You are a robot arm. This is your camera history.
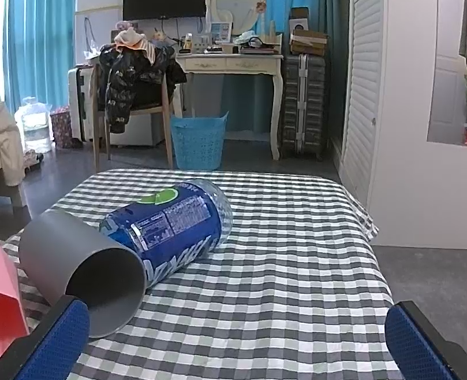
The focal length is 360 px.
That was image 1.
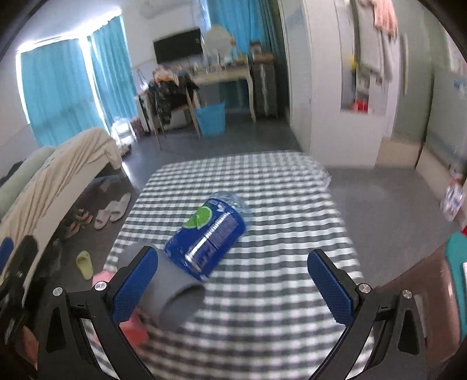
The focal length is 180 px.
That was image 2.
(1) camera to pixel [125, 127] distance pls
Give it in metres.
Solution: 2.234 m
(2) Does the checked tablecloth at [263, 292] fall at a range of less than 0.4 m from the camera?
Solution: yes
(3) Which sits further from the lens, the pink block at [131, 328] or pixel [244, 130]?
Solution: pixel [244, 130]
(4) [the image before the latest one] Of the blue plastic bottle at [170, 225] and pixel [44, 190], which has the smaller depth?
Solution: the blue plastic bottle at [170, 225]
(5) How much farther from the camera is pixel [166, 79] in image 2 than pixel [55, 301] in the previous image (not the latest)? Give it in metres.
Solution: 1.064 m
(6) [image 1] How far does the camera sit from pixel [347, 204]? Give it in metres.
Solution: 0.451 m
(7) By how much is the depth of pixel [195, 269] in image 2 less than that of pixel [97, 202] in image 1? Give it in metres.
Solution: 0.278 m
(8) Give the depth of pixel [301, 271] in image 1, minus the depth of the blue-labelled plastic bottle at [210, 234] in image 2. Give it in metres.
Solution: 0.116 m
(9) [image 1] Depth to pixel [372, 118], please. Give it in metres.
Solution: 1.236 m
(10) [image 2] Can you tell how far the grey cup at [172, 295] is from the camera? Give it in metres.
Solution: 0.137 m
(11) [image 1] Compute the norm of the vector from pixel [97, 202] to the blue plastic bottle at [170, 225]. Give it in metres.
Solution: 0.215 m
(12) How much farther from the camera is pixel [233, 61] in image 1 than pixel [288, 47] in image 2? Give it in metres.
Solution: 1.049 m
